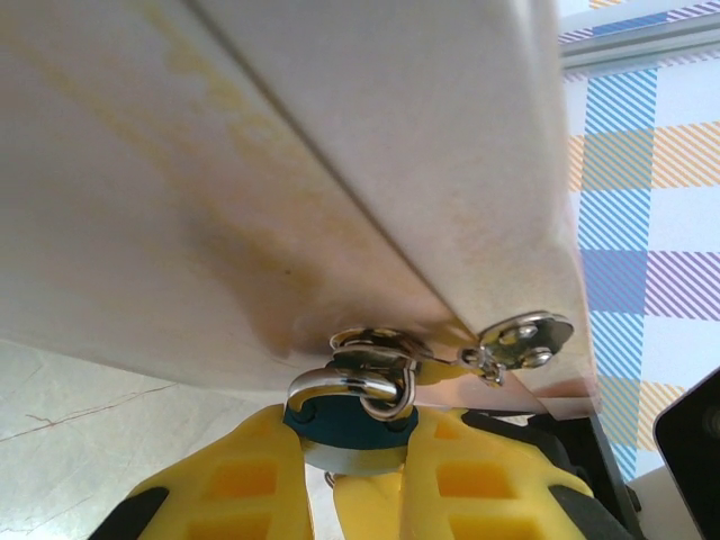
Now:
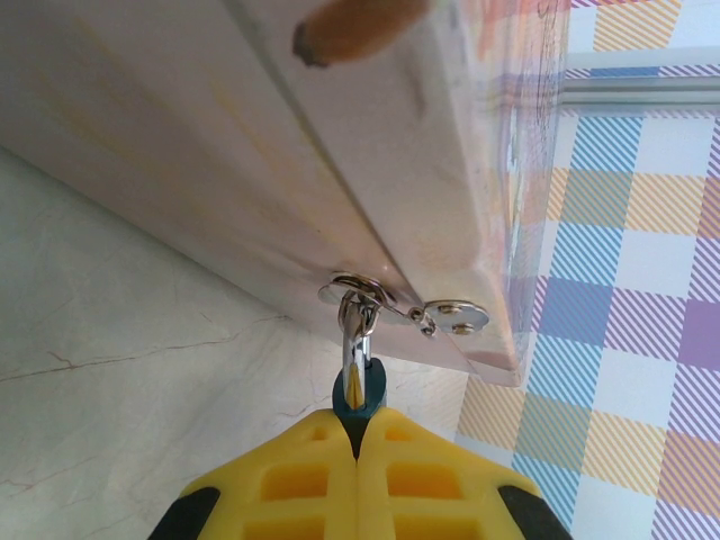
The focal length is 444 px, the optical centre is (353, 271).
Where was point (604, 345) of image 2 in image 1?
[645, 313]
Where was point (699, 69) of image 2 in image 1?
[711, 6]
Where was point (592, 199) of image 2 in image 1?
[612, 163]
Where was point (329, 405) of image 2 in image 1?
hidden
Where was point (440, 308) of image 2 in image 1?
moved
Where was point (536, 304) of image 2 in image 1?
hidden
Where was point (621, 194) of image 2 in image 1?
[643, 152]
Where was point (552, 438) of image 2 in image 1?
[602, 414]
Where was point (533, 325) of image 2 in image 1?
hidden
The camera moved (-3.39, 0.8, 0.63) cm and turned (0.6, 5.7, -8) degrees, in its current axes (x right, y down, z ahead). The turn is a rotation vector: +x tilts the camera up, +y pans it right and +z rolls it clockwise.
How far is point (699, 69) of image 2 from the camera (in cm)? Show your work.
Same point in image 1: (711, 6)
Lens distortion: small
Corrected for the turn = (711, 6) rotated by (-0.6, -5.7, 8) degrees = (671, 77)
Disparity in x = 671 − 699 = -28 px
Pixels from centre = 671 − 353 = 318 px
Depth = (focal length × move right − pixels from centre × move ahead) ÷ disparity = (444 × (-3.39) − 318 × 0.63) ÷ (-28) = (-1505.16 − 200.34) ÷ (-28) = -1705.5 ÷ (-28) = 60.9 cm
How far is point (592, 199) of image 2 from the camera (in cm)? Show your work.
Same point in image 1: (612, 163)
Lens distortion: small
Corrected for the turn = (612, 163) rotated by (-0.6, -5.7, 8) degrees = (567, 205)
Disparity in x = 567 − 592 = -25 px
Pixels from centre = 567 − 353 = 214 px
Depth = (focal length × move right − pixels from centre × move ahead) ÷ disparity = (444 × (-3.39) − 214 × 0.63) ÷ (-25) = (-1505.16 − 134.82) ÷ (-25) = -1639.98 ÷ (-25) = 65.6 cm
